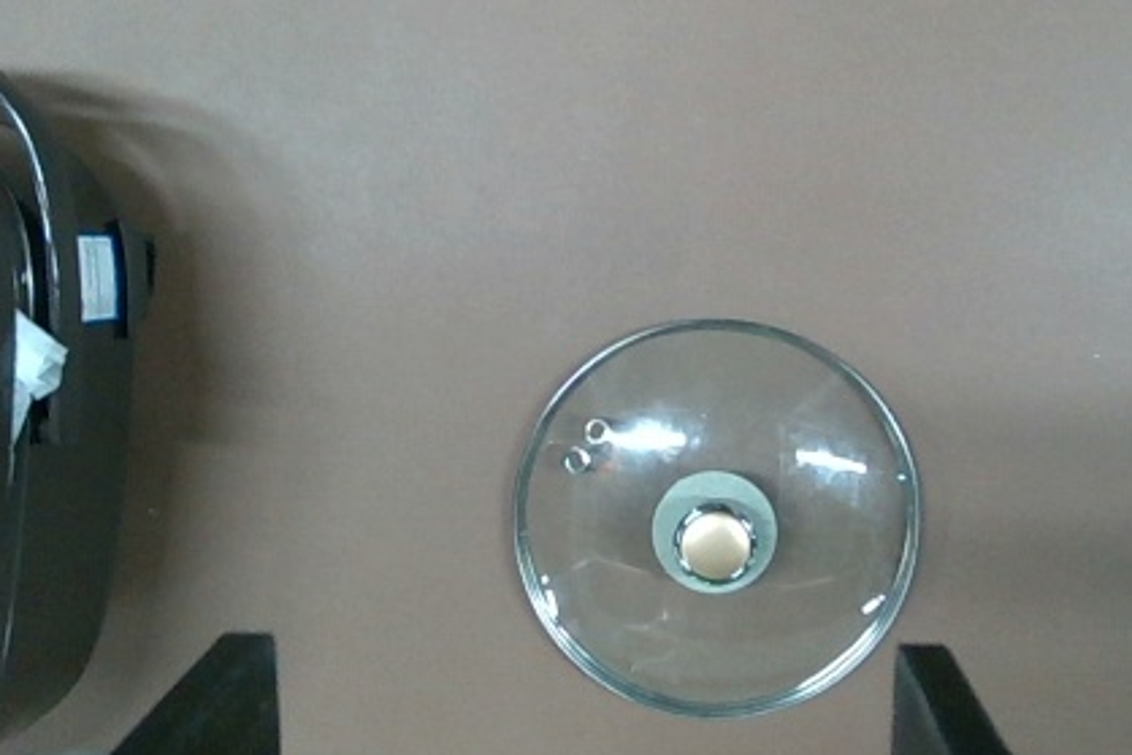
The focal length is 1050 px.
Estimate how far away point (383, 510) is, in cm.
63.2
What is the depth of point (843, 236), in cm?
62.0
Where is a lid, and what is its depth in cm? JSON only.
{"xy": [821, 577], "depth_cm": 62.1}
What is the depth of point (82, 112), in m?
0.626
